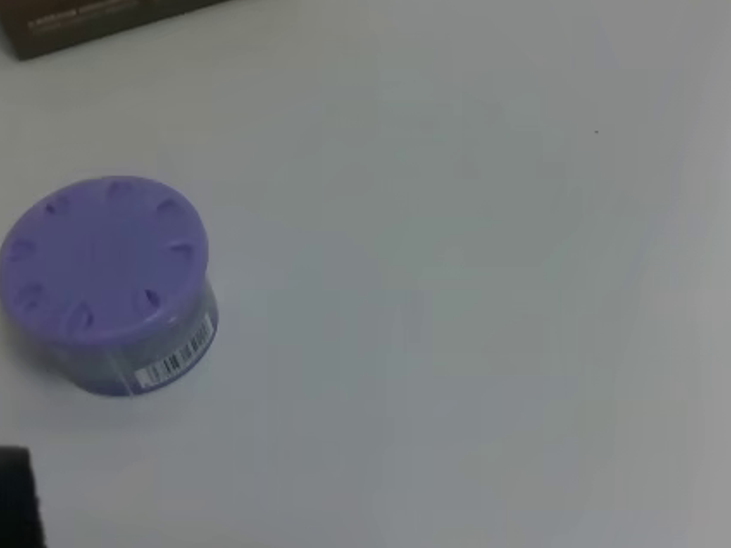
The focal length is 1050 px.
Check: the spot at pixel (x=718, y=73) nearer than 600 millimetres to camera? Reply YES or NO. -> YES
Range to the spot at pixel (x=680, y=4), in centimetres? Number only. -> 53.5
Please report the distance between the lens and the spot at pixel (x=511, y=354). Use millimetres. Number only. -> 422
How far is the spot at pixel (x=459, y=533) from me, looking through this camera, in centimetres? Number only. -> 38.1
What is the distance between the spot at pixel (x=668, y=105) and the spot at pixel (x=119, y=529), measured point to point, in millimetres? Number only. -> 308
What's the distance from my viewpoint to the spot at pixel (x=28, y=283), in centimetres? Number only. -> 39.1
